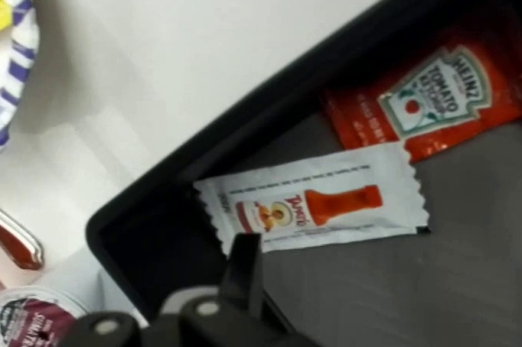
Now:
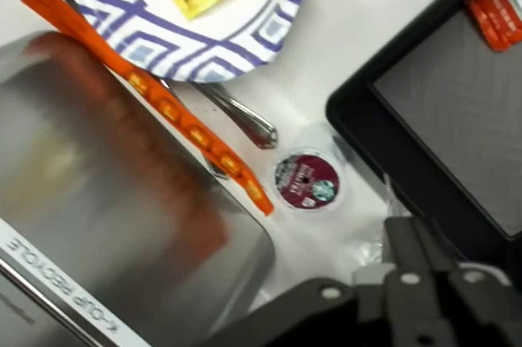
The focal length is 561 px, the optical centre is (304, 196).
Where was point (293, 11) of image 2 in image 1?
[17, 90]
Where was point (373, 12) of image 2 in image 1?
[164, 103]
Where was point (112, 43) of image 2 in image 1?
out of view
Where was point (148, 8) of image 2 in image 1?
out of view
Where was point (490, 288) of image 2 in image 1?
on the gripper
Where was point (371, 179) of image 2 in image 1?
hidden
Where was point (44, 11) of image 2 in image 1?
out of view
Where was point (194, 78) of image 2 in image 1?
out of view
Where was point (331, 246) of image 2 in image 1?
out of view
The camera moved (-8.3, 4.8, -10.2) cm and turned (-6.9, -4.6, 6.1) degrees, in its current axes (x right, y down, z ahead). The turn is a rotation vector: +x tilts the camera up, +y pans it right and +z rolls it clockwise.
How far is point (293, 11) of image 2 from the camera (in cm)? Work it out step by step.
In image 1: (17, 90)
Lens distortion: small
Corrected for the turn = (17, 90) rotated by (6.9, 4.6, -6.1) degrees = (52, 52)
Disparity in x = 52 - 293 = -241 px
Pixels from centre = 52 - 304 = -252 px
Depth = (focal length * move right - pixels from centre * move ahead) / disparity = (561 * (-8.3) - (-252) * (-10.2)) / (-241) = (-4656.3 - 2570.4) / (-241) = -7226.7 / (-241) = 30.0 cm
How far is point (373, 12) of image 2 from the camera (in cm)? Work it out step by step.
In image 1: (164, 103)
Lens distortion: small
Corrected for the turn = (164, 103) rotated by (6.9, 4.6, -6.1) degrees = (195, 48)
Disparity in x = 195 - 373 = -178 px
Pixels from centre = 195 - 304 = -109 px
Depth = (focal length * move right - pixels from centre * move ahead) / disparity = (561 * (-8.3) - (-109) * (-10.2)) / (-178) = (-4656.3 - 1111.8) / (-178) = -5768.1 / (-178) = 32.4 cm
